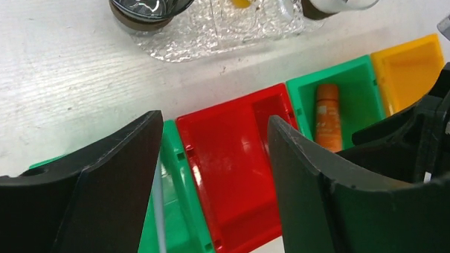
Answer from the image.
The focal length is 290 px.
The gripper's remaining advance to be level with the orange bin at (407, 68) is 21.7 cm.
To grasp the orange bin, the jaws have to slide right.
